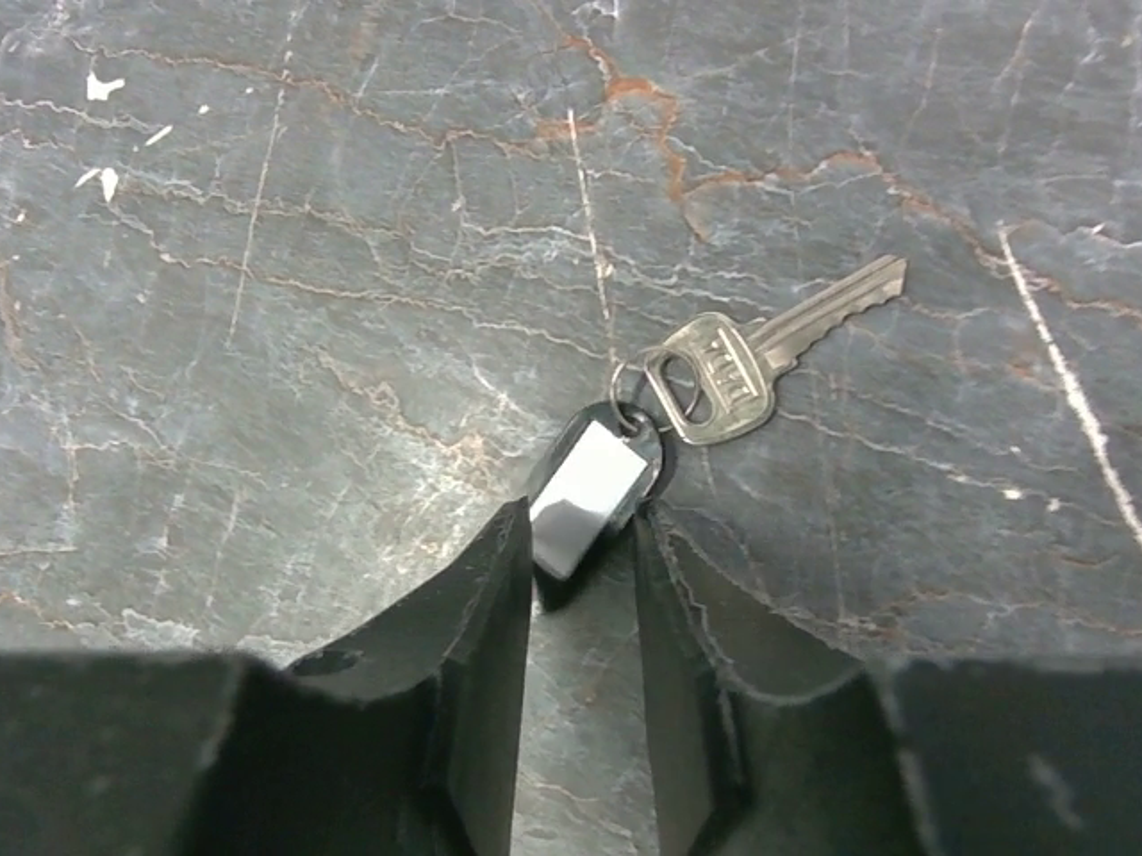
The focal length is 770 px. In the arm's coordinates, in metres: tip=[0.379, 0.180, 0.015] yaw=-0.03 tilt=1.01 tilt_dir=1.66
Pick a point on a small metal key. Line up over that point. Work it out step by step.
Small metal key: pixel (737, 357)
Where the gripper would land: (582, 517)
Gap right in the picture ≈ 0.030 m
Gap up in the picture ≈ 0.031 m
Picture right, in the arm's axes = (cos(yaw), sin(yaw)) = (cos(-0.03), sin(-0.03)) = (1.000, -0.030)
Picture up, in the arm's axes = (-sin(yaw), cos(yaw)) = (0.030, 1.000)
Move = gap right × picture right + gap up × picture up = 0.030 × (1.000, -0.030) + 0.031 × (0.030, 1.000) = (0.031, 0.030) m
New position = tip + move = (0.379, 0.180) + (0.031, 0.030) = (0.410, 0.210) m
Distance to move = √(0.031² + 0.030²) = 0.043 m
Lined up to begin with (within 0.02 m)? 0.043 ≥ 0.02, so no
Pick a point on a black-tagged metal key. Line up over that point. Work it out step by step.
Black-tagged metal key: pixel (602, 471)
Where the gripper would land: (582, 517)
Gap right in the picture ≈ 0.004 m
Gap up in the picture ≈ 0.008 m
Picture right, in the arm's axes = (cos(yaw), sin(yaw)) = (cos(-0.03), sin(-0.03)) = (1.000, -0.030)
Picture up, in the arm's axes = (-sin(yaw), cos(yaw)) = (0.030, 1.000)
Move = gap right × picture right + gap up × picture up = 0.004 × (1.000, -0.030) + 0.008 × (0.030, 1.000) = (0.004, 0.008) m
New position = tip + move = (0.379, 0.180) + (0.004, 0.008) = (0.383, 0.188) m
Distance to move = √(0.004² + 0.008²) = 0.009 m
Lined up to begin with (within 0.02 m)? 0.009 < 0.02, so yes
